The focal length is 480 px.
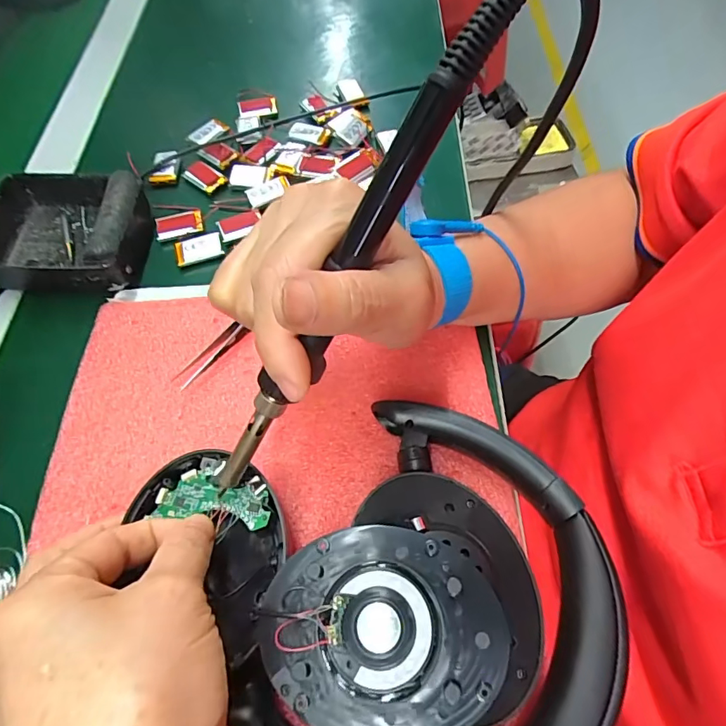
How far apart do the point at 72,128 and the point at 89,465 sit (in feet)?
4.400

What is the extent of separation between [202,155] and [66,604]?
325 mm

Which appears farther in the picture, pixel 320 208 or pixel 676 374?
pixel 676 374

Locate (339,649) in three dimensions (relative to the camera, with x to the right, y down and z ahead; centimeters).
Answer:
(-0.9, 10.3, 17.1)

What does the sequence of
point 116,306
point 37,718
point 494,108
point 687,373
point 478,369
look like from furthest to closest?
point 494,108 → point 116,306 → point 478,369 → point 687,373 → point 37,718

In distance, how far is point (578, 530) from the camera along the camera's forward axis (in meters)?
0.197

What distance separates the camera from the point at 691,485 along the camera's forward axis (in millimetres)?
198

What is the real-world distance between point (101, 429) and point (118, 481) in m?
0.032

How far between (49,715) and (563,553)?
0.592 ft

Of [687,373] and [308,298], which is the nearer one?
[308,298]

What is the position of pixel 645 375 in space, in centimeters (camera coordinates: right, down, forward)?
(13.8, 0.6, 23.2)

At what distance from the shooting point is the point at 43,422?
0.884 ft

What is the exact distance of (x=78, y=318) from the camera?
0.312 m

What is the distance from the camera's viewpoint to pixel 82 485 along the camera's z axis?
240mm

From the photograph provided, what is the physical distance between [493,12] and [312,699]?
221 mm

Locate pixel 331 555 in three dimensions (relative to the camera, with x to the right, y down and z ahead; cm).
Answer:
(-1.2, 7.5, 18.6)

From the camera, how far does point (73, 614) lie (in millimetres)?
137

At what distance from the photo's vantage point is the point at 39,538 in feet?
0.750

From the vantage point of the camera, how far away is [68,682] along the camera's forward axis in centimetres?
12.2

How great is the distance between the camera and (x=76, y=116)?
1.206m

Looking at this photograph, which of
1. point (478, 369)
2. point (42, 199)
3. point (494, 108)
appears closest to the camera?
point (478, 369)

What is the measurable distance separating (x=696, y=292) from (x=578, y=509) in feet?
0.381

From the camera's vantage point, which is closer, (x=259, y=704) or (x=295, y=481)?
(x=259, y=704)
